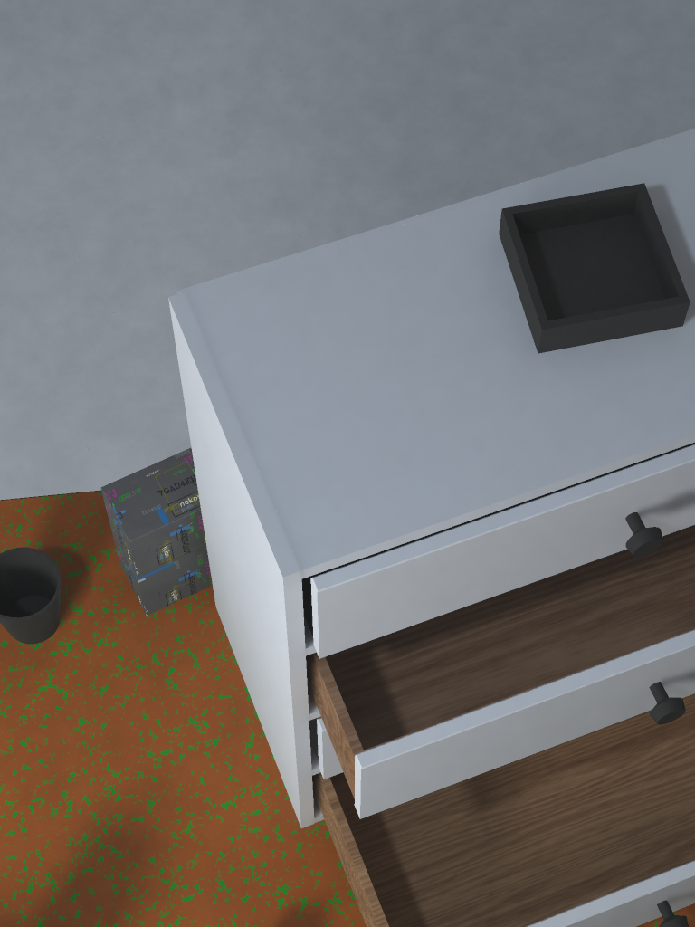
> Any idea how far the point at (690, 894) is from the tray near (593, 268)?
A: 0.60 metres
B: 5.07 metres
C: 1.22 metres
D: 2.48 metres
A
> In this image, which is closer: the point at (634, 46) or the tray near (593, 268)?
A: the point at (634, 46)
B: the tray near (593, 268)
B
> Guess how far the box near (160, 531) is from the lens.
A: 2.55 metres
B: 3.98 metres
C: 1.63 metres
C
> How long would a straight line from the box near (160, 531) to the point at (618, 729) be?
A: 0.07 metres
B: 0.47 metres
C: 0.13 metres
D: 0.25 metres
B
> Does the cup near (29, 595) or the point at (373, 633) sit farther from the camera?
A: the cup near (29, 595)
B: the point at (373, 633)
A
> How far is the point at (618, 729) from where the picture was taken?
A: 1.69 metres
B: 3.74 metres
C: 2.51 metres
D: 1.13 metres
A
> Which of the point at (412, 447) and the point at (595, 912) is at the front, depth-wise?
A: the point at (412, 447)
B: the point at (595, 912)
A
